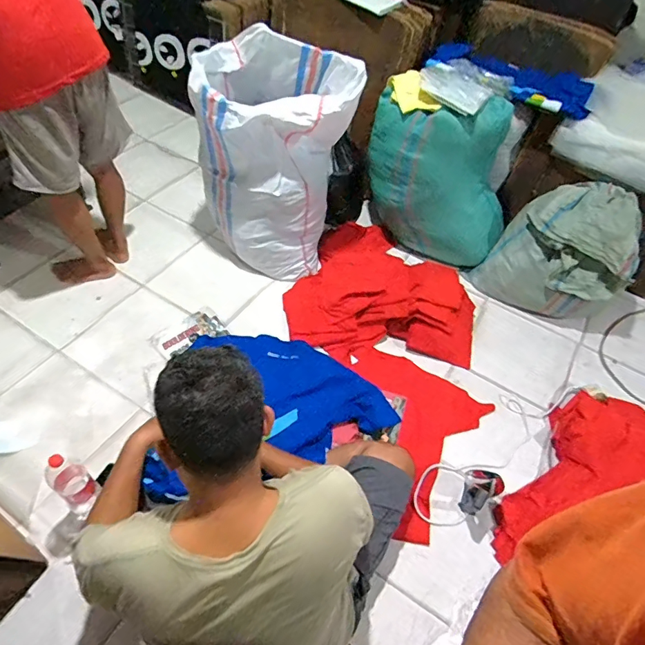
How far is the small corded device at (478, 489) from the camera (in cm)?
134.2
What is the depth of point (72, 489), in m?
1.14
